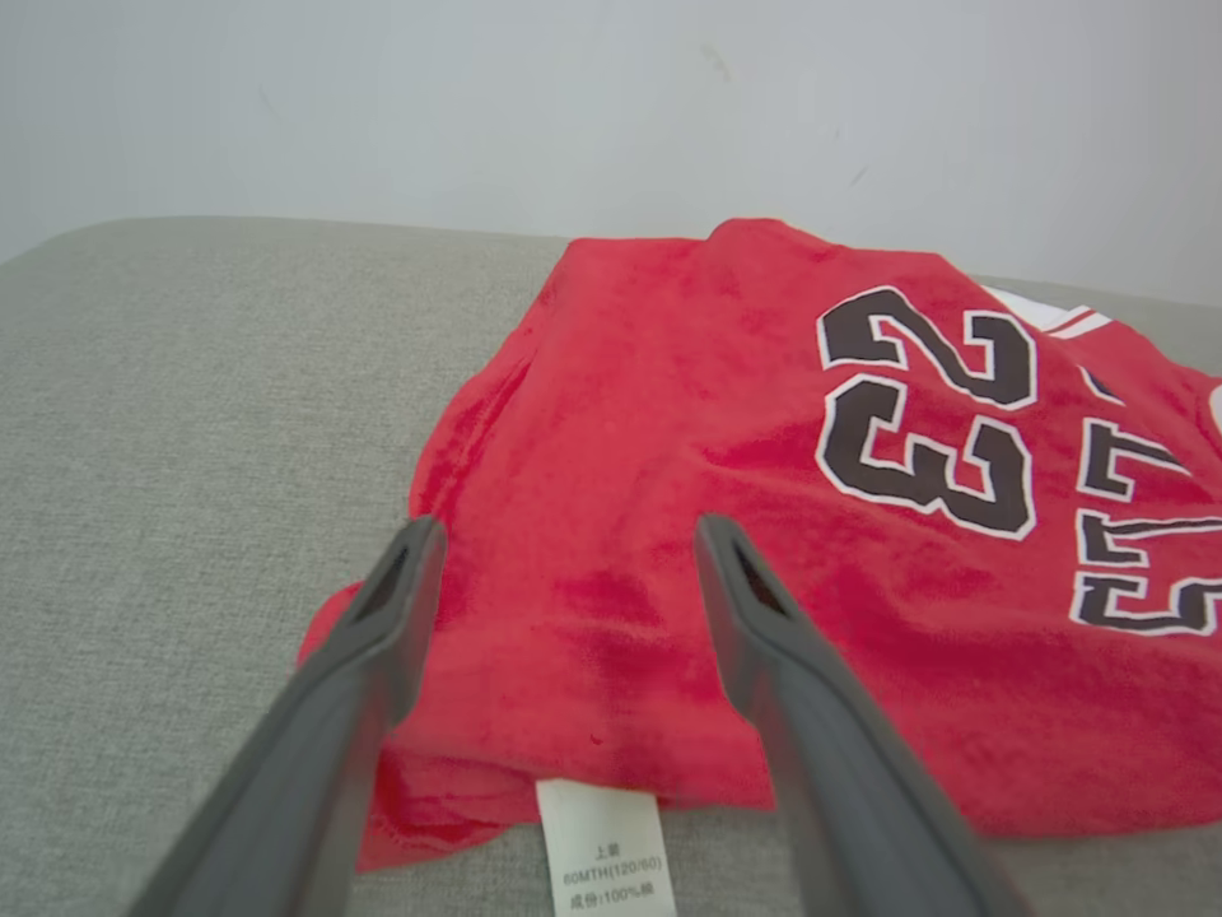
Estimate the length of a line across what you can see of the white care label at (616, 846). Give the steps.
Actual size ≈ 2.6 cm
Edge pixels: (546, 857), (664, 840)
Size in the image = sqrt((664 - 546)^2 + (857 - 840)^2) = 119 px
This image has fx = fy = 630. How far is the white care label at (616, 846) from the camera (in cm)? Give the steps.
Depth = focal length * actual size / size in the image = 630 * 2.6 / 119 = 13.8 cm
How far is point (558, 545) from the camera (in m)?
0.186
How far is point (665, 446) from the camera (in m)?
0.211
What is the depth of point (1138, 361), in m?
0.291
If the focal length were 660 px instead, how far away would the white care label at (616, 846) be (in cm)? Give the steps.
Depth = focal length * actual size / size in the image = 660 * 2.6 / 119 = 14.4 cm
